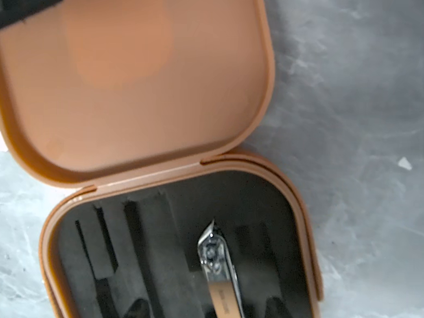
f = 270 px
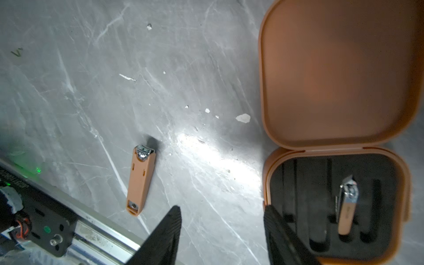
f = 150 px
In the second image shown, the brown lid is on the right.
